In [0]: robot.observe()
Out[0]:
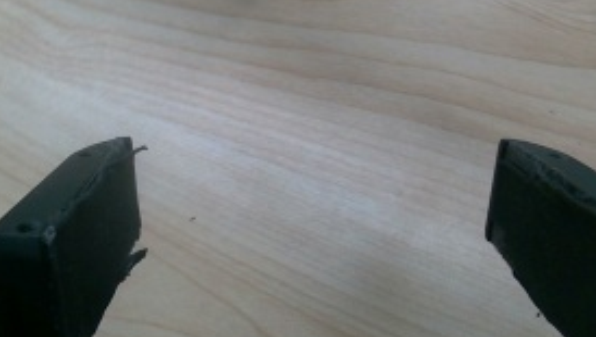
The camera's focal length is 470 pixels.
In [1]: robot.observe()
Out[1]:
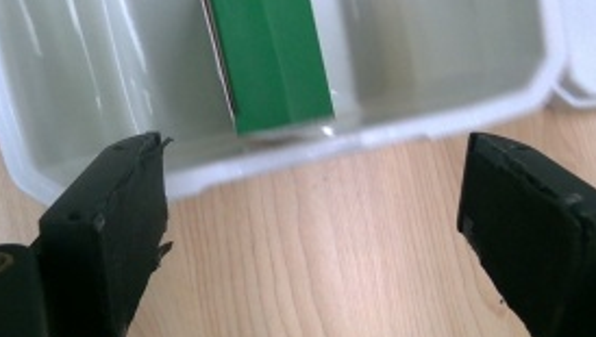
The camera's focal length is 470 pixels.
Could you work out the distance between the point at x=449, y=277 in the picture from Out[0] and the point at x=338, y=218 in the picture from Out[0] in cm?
3.5cm

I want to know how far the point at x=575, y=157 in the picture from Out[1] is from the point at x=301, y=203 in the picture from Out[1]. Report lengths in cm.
17.2cm

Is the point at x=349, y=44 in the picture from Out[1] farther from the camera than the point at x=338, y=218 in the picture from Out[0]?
yes

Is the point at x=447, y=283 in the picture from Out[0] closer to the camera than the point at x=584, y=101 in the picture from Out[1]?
yes

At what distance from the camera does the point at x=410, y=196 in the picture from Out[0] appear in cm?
14.6cm

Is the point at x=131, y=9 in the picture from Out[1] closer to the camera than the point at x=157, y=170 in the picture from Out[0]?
no

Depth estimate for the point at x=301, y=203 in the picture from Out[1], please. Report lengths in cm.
27.6cm

